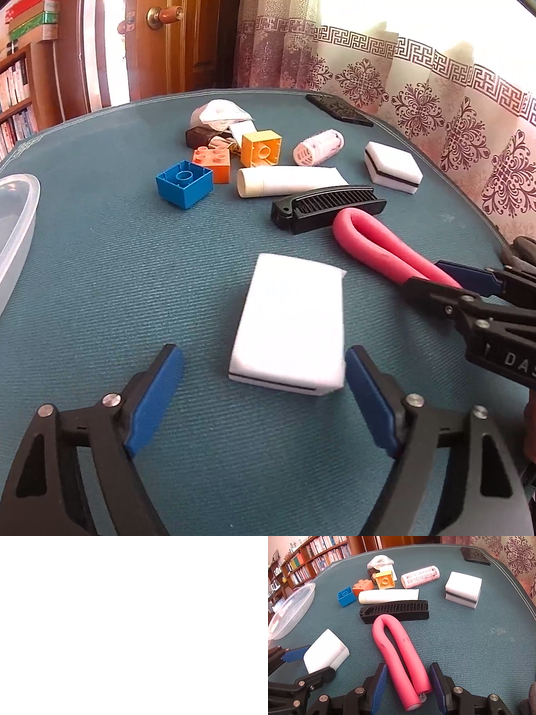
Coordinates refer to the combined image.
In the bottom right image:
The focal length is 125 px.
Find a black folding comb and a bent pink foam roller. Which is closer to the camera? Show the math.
Black folding comb: at (395, 612), depth ≈ 16.2 cm
Bent pink foam roller: at (409, 655), depth ≈ 12.1 cm
Compare the depths: 12.1 < 16.2
Closer: bent pink foam roller
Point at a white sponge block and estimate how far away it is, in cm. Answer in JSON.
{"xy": [327, 650], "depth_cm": 12.6}
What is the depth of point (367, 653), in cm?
14.8
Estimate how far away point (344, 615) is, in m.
0.204
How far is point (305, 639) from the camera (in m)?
0.184
